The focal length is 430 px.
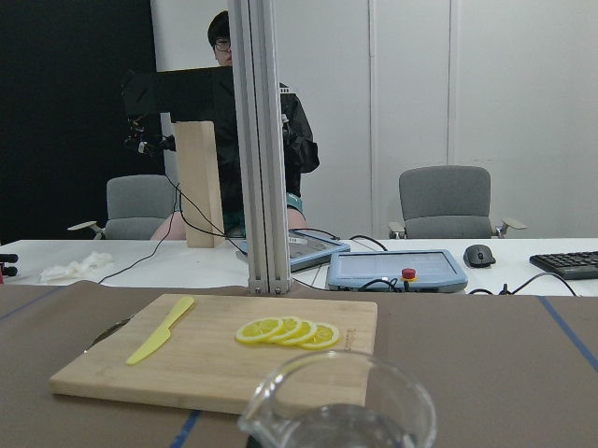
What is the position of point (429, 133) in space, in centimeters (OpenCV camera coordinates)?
(73.1, -50.8, 244.6)

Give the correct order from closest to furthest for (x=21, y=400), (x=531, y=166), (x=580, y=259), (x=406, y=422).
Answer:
(x=406, y=422) → (x=21, y=400) → (x=580, y=259) → (x=531, y=166)

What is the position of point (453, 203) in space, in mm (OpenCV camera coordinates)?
(761, -92, 2143)

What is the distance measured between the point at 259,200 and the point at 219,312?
0.17 meters

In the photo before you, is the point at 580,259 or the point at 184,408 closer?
the point at 184,408

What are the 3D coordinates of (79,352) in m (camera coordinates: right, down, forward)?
(-0.278, 0.164, 0.544)

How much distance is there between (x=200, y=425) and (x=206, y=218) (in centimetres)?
101.5

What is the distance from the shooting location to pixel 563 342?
50.6 cm

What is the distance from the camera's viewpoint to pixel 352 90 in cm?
245.5

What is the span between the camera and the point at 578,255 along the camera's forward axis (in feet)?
3.48

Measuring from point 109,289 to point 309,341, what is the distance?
43.2 cm

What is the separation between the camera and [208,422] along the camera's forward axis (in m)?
0.40

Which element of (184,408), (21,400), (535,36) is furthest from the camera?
(535,36)

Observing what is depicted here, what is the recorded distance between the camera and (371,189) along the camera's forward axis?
8.439 feet

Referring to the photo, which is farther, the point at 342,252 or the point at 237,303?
the point at 342,252

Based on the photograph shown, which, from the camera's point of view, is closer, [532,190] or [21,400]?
[21,400]

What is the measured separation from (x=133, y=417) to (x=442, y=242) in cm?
106.6

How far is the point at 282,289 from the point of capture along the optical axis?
676 mm

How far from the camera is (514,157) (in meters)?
2.41

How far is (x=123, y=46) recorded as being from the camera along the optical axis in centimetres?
246.3

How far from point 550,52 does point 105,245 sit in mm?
2344

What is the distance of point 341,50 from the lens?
241.4 cm

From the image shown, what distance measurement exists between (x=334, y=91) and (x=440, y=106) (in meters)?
0.60
